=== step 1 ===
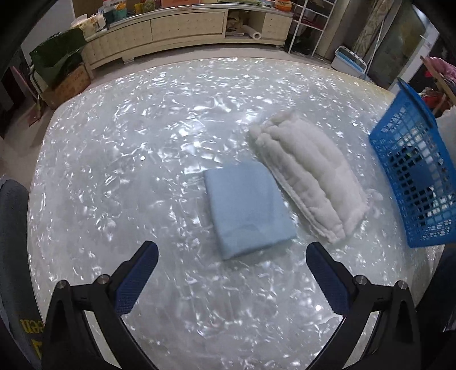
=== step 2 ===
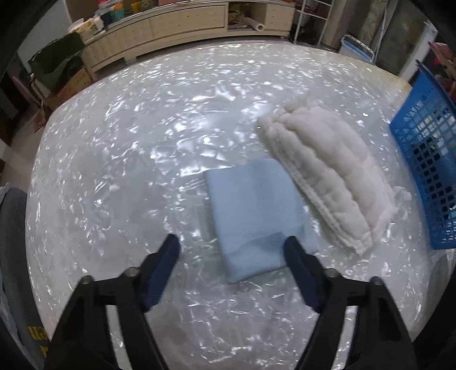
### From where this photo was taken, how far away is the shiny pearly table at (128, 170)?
5.6 inches

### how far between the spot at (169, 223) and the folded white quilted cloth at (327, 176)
5.1 inches

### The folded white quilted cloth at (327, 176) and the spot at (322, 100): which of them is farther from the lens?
the spot at (322, 100)

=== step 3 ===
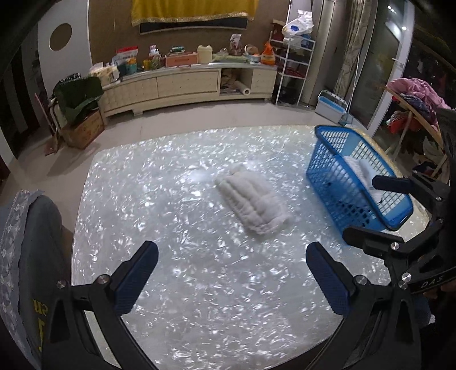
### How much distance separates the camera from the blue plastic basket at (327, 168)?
12.7 inches

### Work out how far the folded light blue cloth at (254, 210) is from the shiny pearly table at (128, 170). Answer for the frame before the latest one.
4.6 inches

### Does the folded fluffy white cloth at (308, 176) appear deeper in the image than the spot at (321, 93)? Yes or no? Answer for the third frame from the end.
no

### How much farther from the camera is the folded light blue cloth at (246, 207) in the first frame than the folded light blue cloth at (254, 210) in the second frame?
1.2 inches

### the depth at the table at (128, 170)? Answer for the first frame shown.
6.5 inches

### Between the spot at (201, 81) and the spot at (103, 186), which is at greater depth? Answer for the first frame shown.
the spot at (201, 81)

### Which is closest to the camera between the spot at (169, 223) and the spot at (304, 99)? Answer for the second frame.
the spot at (169, 223)

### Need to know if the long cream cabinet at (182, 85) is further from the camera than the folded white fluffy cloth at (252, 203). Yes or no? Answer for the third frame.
yes

